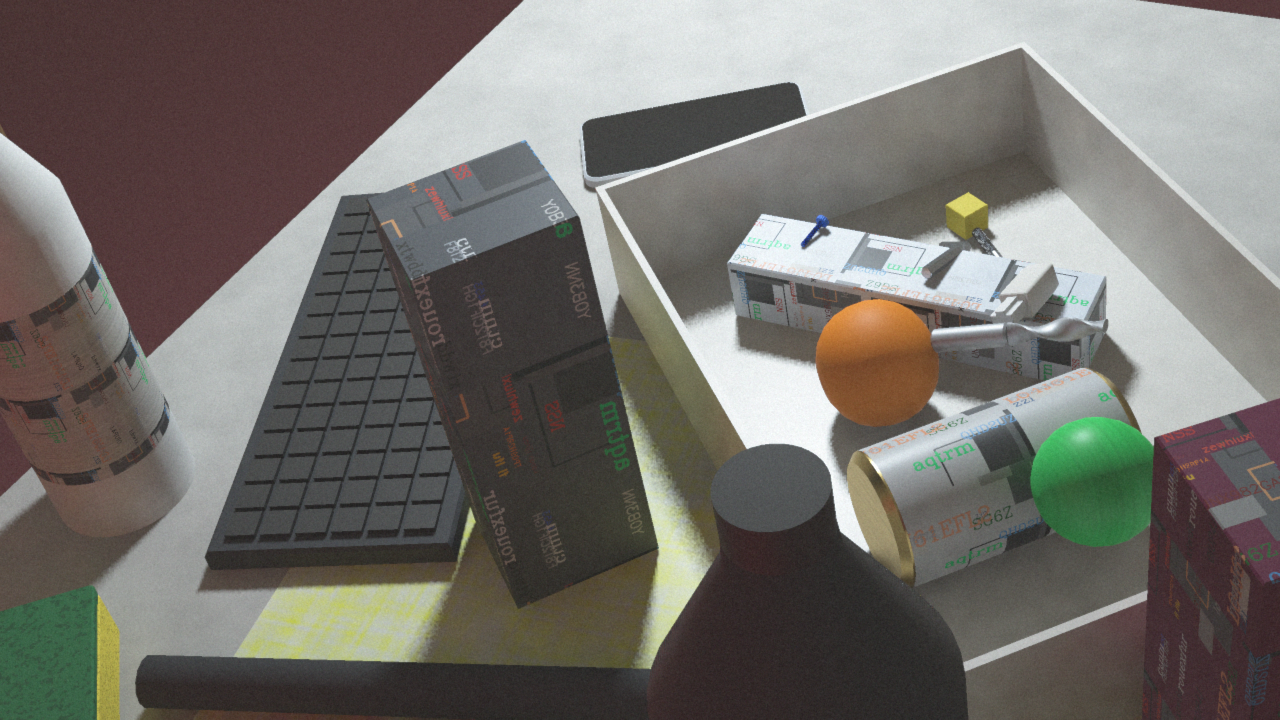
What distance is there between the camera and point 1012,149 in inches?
39.78

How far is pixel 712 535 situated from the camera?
832 mm

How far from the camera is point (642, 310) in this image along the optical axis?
92.3 centimetres

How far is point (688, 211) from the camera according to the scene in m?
0.960

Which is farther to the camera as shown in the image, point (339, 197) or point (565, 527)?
point (339, 197)

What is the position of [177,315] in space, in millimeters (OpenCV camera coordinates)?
(-607, -58, 2245)

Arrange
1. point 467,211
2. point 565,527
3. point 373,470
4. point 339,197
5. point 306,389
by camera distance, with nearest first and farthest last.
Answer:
point 467,211 → point 565,527 → point 373,470 → point 306,389 → point 339,197

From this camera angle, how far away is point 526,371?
734mm

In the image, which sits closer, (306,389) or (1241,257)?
(1241,257)

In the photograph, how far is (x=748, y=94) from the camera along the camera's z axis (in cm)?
109.9

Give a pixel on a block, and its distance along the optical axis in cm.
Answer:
(966, 215), 95.2 cm

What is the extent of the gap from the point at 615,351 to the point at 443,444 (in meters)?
0.116

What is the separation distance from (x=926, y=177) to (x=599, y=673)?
0.397m

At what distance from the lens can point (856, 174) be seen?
0.983 metres

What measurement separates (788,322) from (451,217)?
273 millimetres

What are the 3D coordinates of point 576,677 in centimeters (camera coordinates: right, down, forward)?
(-2.8, 13.9, 74.9)

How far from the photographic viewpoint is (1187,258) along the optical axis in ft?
2.826

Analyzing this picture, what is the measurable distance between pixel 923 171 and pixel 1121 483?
342mm
